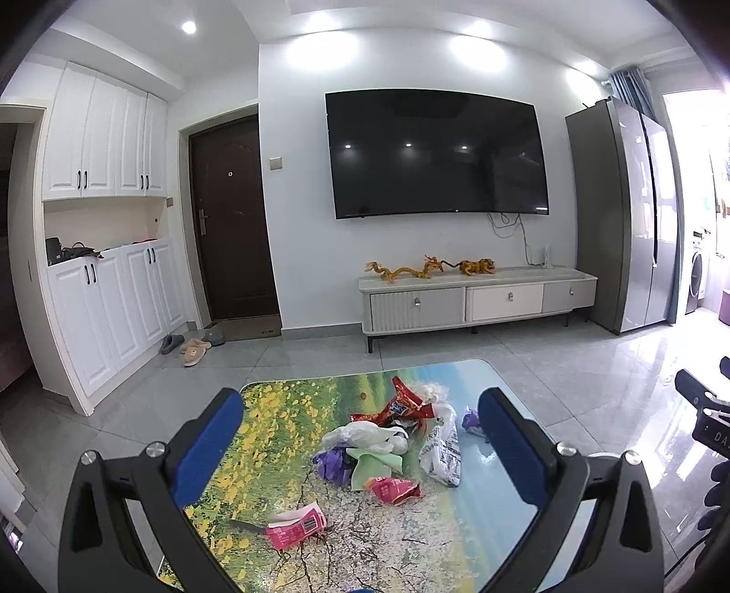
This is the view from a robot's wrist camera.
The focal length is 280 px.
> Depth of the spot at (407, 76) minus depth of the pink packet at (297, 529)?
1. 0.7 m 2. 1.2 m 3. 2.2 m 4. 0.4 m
2
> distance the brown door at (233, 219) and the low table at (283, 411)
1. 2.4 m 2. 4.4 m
1
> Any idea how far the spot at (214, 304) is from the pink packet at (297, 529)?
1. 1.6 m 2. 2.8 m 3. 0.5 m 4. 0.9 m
2
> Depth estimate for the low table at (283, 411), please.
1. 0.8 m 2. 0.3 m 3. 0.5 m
3
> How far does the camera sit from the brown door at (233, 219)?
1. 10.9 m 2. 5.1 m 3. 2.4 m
3
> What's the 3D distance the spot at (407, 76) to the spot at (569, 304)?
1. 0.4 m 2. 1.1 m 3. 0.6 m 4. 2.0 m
4
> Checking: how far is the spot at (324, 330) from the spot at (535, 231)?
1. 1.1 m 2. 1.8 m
2
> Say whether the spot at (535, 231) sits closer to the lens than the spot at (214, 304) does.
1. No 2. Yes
2
